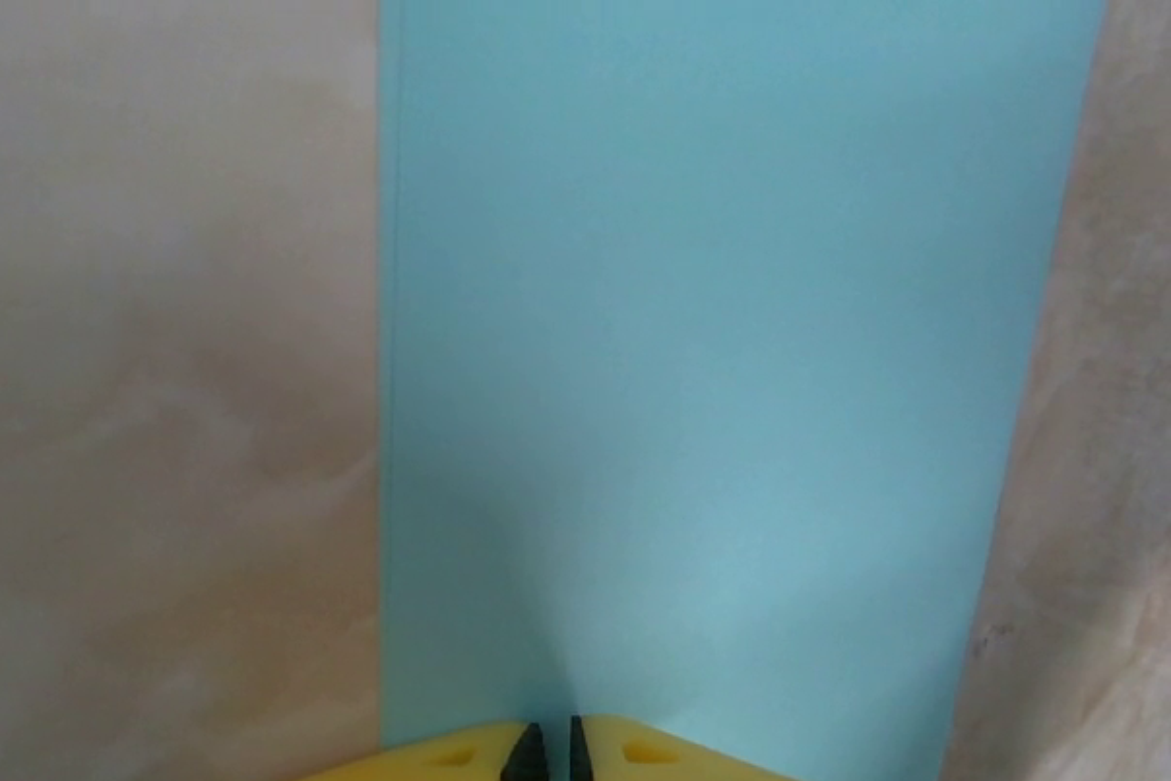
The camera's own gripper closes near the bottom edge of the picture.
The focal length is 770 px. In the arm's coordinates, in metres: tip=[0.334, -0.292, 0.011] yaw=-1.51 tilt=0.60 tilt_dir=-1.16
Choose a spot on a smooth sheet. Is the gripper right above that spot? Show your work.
Smooth sheet: pixel (716, 252)
Going straight down, the gripper lands at: (544, 749)
Offset right in the image ≈ 0.022 m
Offset up in the image ≈ 0.059 m
Image right, in the arm's axes = (cos(yaw), sin(yaw)) = (cos(-1.51), sin(-1.51)) = (0.061, -0.998)
Image up, in the arm's axes = (-sin(yaw), cos(yaw)) = (0.998, 0.061)
Move = offset right * image right + offset up * image up = 0.022 * (0.061, -0.998) + 0.059 * (0.998, 0.061) = (0.060, -0.018) m
Goal = tip + move = (0.334, -0.292) + (0.060, -0.018) = (0.394, -0.310) m
Length of the move = sqrt(0.060^2 + (-0.018)^2) = 0.063 m
Lined up (within 0.02 m)? 0.063 >= 0.02, so no
